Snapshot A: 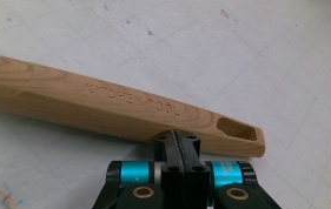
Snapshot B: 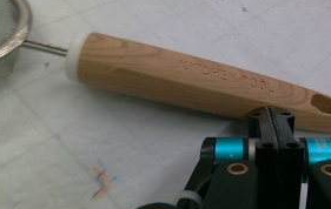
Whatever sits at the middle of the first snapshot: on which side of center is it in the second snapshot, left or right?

Right.

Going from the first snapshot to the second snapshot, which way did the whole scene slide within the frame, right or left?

Right.

